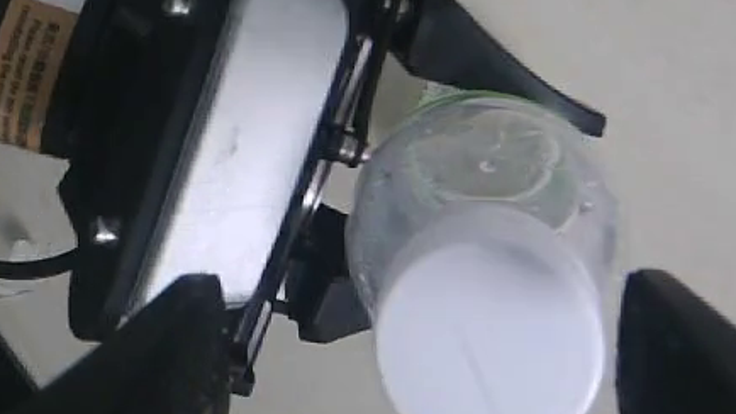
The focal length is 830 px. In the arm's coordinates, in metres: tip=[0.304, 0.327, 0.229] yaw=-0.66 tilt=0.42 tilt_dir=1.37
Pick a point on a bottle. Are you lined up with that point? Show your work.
Bottle: pixel (480, 226)
Spot straight below the gripper: (445, 306)
Offset right in the image ~ 0.005 m
Offset up in the image ~ 0.013 m
Image right, in the arm's axes = (cos(yaw), sin(yaw)) = (cos(-0.66), sin(-0.66)) = (0.790, -0.613)
Image up, in the arm's axes = (-sin(yaw), cos(yaw)) = (0.613, 0.790)
Move = offset right * image right + offset up * image up = 0.005 * (0.790, -0.613) + 0.013 * (0.613, 0.790) = (0.012, 0.007) m
Target = tip + move = (0.304, 0.327) + (0.012, 0.007) = (0.316, 0.334) m
Distance to move = sqrt(0.012**2 + 0.007**2) = 0.014 m
Lined up (within 0.02 m)? 0.014 < 0.02, so yes
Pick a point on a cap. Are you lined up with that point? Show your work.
Cap: pixel (489, 324)
Spot straight below the gripper: (445, 306)
Offset right in the image ~ 0.007 m
Offset up in the image ~ -0.003 m
Image right, in the arm's axes = (cos(yaw), sin(yaw)) = (cos(-0.66), sin(-0.66)) = (0.790, -0.613)
Image up, in the arm's axes = (-sin(yaw), cos(yaw)) = (0.613, 0.790)
Move = offset right * image right + offset up * image up = 0.007 * (0.790, -0.613) + (-0.003) * (0.613, 0.790) = (0.004, -0.007) m
Target = tip + move = (0.304, 0.327) + (0.004, -0.007) = (0.308, 0.320) m
Distance to move = sqrt(0.004**2 + (-0.007)**2) = 0.008 m
Lined up (within 0.02 m)? 0.008 < 0.02, so yes
